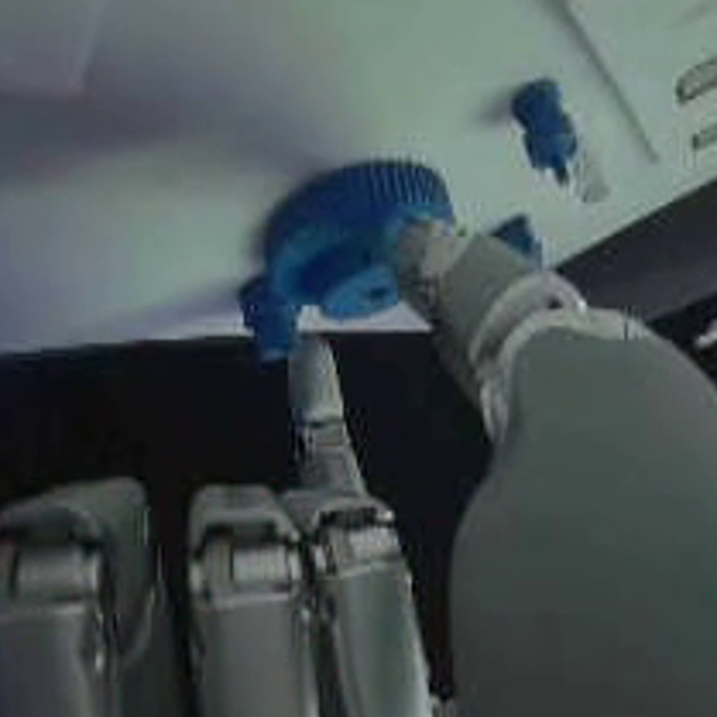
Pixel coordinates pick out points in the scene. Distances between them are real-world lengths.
I'd like to know the distance between the spot at column 241, row 190 and the spot at column 389, row 169. Tell me briefly.
=> Best guess: 39 mm.
How far is the spot at column 204, row 111 from the spot at column 488, row 162? Tell me briefly.
=> Around 85 mm, point to point.
Would you say the spot at column 444, row 66 lies more than 43 mm from where the camera is? Write 1 for yes and 0 for no.
=> 1
How far is the spot at column 389, row 169 from where the picture was taken? Tell me briefly.
=> Looks like 122 mm.
